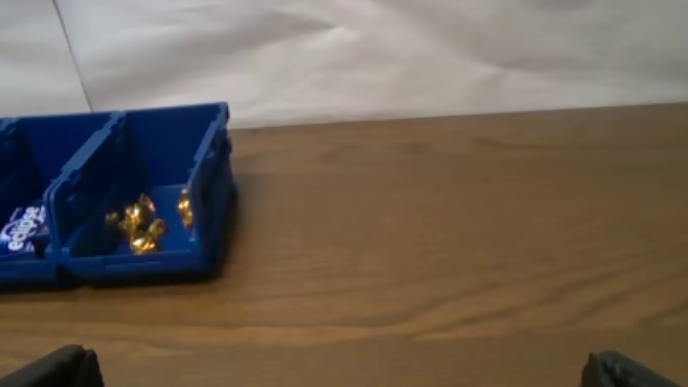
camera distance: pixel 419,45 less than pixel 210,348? no
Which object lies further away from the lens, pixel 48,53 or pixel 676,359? pixel 48,53
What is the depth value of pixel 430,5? 55.9 centimetres
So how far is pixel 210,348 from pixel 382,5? 39.8 centimetres
